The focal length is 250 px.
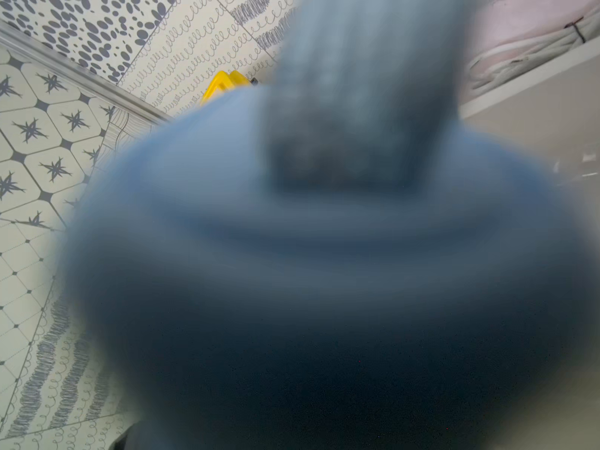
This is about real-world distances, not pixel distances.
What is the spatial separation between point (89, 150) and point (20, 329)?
363 millimetres

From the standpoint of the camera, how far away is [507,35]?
12.35 inches

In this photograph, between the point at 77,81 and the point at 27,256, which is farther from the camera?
the point at 77,81

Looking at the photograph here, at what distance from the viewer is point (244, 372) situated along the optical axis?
8.3 cm

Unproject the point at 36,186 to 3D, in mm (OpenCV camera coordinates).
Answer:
(-538, -73, 522)

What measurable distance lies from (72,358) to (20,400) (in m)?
0.084

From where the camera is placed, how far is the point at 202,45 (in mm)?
493

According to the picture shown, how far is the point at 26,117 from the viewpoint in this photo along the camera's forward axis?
520 millimetres

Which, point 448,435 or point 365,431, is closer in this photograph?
point 365,431

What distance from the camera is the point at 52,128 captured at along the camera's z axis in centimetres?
54.9

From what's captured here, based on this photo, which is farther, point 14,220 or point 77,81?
point 77,81

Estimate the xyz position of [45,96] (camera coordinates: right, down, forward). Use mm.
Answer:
(-547, -257, 546)

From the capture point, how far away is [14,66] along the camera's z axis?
515 millimetres

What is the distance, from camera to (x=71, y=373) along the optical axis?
1.772 feet

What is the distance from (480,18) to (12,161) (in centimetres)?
84.4

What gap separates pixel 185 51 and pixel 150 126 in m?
0.278

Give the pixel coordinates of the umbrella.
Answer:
(318, 253)

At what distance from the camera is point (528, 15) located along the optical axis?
30.4 cm
